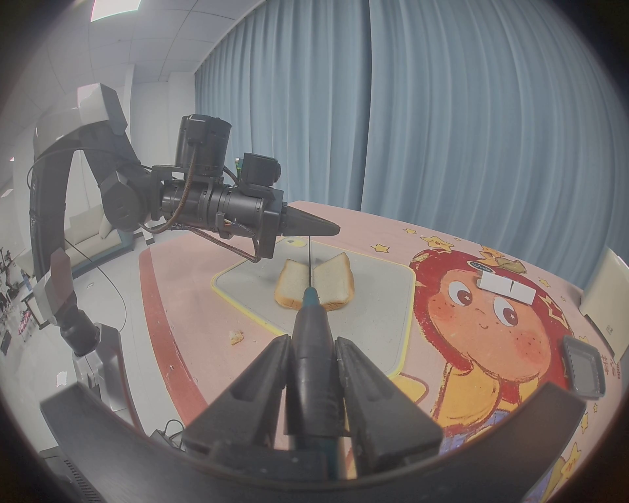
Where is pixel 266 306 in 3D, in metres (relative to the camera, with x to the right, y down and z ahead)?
(-0.055, 0.063, 0.186)

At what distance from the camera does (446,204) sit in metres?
0.734

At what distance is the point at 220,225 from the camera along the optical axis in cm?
15.9

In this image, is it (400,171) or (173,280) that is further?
(400,171)

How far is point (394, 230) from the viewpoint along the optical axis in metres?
0.413

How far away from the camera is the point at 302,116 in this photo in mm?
1057

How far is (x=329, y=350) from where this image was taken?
0.246 feet

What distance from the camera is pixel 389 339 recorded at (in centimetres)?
14.6

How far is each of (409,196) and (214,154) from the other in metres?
0.974

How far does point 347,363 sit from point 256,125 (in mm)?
1811

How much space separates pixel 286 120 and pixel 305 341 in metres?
1.492

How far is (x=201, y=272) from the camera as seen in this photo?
9.59 inches

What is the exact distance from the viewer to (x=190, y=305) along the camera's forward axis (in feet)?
0.594

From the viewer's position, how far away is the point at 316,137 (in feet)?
3.426

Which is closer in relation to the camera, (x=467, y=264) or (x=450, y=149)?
(x=467, y=264)

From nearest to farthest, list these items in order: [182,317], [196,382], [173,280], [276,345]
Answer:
[276,345], [196,382], [182,317], [173,280]

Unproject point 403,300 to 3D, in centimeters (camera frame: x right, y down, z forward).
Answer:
(11.1, 6.2, 19.2)

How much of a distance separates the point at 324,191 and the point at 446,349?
1.172 meters

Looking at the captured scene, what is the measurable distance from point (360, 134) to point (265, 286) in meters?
1.009

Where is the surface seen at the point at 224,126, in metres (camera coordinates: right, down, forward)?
(-0.092, -0.127, 0.139)

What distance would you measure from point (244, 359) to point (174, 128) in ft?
11.779

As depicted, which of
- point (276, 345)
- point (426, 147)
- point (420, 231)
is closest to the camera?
point (276, 345)

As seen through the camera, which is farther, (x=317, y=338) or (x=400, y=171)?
(x=400, y=171)
